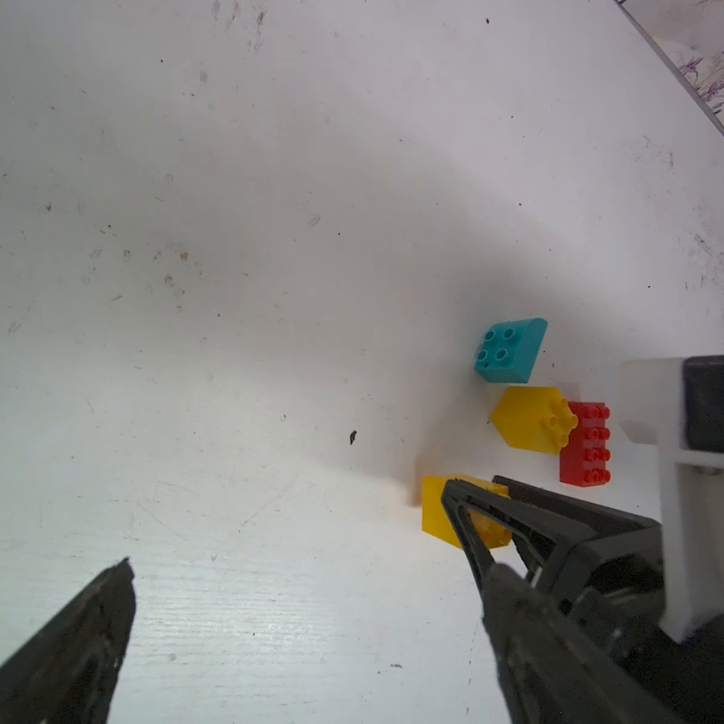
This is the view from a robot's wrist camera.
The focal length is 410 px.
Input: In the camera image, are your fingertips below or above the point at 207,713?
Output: above
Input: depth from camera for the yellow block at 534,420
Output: 0.281 metres
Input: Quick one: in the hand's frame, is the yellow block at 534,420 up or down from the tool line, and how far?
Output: down: 0.076 metres
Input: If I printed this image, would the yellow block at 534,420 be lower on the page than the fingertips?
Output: no
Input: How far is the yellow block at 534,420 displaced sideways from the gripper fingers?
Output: right: 0.156 metres
